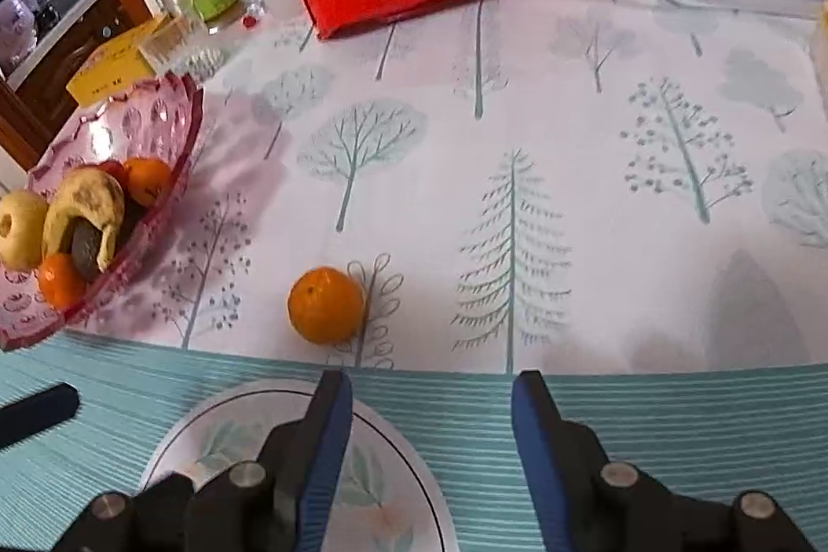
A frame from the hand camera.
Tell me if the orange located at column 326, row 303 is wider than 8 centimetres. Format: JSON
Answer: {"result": false}
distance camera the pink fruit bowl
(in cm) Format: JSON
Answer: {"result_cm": 38.0}
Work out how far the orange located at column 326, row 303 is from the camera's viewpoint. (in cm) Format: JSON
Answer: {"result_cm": 23.8}
